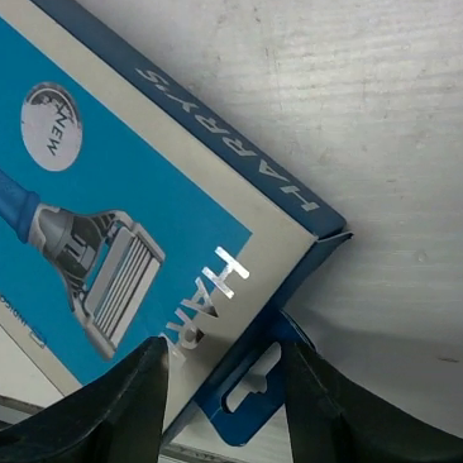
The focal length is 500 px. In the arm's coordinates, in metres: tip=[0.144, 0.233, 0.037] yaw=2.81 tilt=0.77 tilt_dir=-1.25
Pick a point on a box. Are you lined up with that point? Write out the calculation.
Box: pixel (19, 127)
Where the gripper would land, going straight down: (219, 341)
Offset right in the picture ≈ -0.079 m
Offset up in the picture ≈ 0.063 m
Picture right, in the arm's axes = (cos(yaw), sin(yaw)) = (cos(2.81), sin(2.81)) = (-0.946, 0.326)
Picture up, in the arm's axes = (-sin(yaw), cos(yaw)) = (-0.326, -0.946)
Move = offset right × picture right + offset up × picture up = -0.079 × (-0.946, 0.326) + 0.063 × (-0.326, -0.946) = (0.054, -0.085) m
Goal = tip + move = (0.144, 0.233) + (0.054, -0.085) = (0.198, 0.148) m
Length of the move = √(0.054² + (-0.085)²) = 0.101 m
Lined up (within 0.02 m)? 0.101 ≥ 0.02, so no
